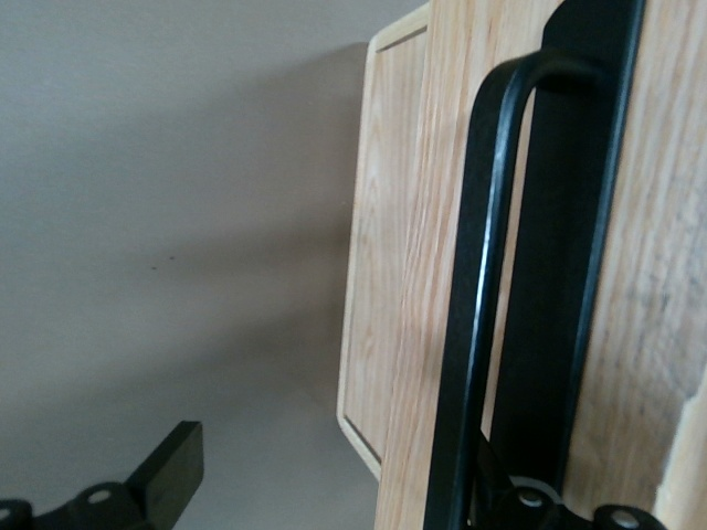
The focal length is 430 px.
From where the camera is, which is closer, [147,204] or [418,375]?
[418,375]

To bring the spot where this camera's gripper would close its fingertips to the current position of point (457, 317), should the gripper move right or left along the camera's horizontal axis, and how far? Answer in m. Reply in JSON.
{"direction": "right", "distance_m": 0.040}

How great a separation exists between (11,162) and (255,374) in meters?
0.222

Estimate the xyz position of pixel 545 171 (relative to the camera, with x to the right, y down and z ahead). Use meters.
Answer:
(0.060, -0.031, 0.135)

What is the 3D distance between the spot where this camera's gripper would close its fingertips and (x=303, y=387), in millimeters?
229

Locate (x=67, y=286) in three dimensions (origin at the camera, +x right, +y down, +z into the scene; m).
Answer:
(-0.194, 0.010, 0.286)

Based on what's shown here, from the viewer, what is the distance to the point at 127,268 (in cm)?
29.9

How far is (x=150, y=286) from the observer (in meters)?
0.308

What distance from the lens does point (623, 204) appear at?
11.7 centimetres

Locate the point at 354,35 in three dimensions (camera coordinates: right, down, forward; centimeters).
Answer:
(-0.2, -18.2, 33.0)

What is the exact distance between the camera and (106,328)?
0.302 meters

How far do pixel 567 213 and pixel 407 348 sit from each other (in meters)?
0.101

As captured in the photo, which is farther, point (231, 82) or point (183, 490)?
point (231, 82)

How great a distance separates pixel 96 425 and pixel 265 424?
0.129 meters

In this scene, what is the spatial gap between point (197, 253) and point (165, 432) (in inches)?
5.76

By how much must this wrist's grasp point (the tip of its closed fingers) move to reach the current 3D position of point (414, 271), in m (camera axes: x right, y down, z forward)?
(0.039, -0.052, 0.035)

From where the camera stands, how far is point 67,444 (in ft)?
1.011

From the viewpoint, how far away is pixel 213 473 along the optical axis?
36.4 centimetres

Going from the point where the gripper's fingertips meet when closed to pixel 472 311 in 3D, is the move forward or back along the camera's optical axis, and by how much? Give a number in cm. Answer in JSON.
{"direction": "back", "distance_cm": 5.0}

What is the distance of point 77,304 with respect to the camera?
0.291 meters

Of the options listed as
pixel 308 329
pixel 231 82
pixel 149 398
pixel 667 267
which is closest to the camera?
pixel 667 267

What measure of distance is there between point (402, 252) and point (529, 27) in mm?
171

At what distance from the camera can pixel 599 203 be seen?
12.0 cm

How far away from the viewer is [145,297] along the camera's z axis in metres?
0.308

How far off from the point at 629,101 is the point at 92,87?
0.957ft

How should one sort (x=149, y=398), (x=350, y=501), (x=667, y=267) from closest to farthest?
(x=667, y=267), (x=149, y=398), (x=350, y=501)

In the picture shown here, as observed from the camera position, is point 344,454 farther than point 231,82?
Yes
